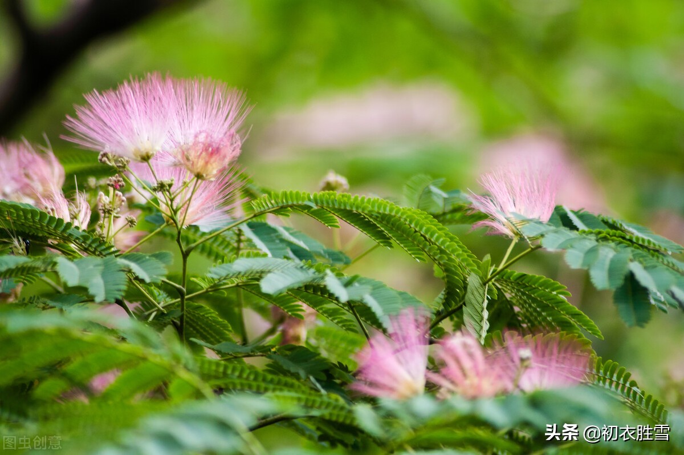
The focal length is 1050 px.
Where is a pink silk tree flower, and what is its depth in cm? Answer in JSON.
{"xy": [198, 193], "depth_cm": 41.6}
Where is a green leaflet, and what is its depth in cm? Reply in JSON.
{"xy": [389, 230], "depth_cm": 41.5}
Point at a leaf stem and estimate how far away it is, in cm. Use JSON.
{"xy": [487, 280], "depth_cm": 40.2}
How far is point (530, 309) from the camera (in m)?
0.413
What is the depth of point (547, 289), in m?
0.401
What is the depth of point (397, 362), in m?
0.351
